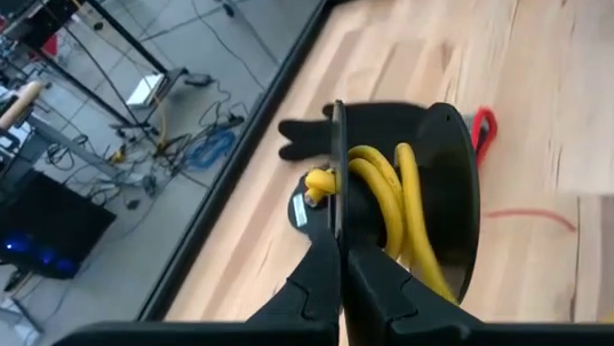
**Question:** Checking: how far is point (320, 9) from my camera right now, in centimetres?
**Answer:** 57.9 cm

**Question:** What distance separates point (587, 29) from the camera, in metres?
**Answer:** 0.314 m

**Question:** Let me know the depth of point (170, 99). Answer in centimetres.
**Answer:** 290.6 cm

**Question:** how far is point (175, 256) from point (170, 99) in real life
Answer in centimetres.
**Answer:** 274.4 cm

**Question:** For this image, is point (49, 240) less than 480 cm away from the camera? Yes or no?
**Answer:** Yes

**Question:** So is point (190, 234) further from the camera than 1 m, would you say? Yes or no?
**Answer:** No

